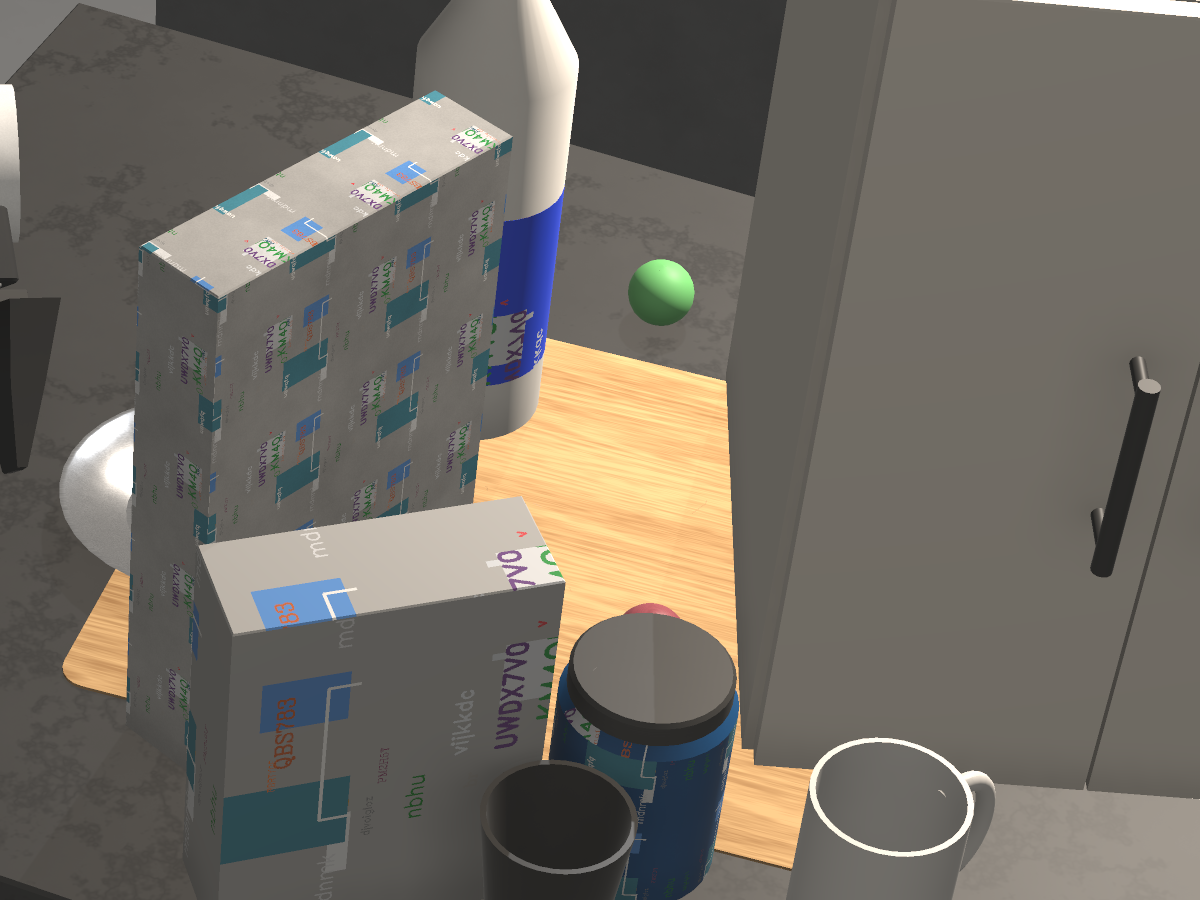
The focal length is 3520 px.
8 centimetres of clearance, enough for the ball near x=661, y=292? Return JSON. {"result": true}
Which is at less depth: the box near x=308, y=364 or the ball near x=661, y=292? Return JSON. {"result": "box"}
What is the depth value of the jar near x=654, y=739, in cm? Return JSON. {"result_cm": 167}
